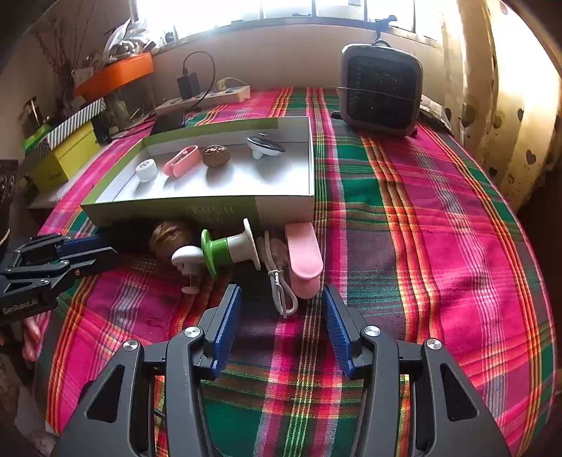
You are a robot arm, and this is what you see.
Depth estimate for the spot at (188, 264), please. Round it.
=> 12 centimeters.
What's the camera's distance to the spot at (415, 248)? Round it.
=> 14 centimeters.
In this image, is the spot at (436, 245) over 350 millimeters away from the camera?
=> No.
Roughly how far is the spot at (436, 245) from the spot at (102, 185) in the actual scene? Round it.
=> 35 centimeters.
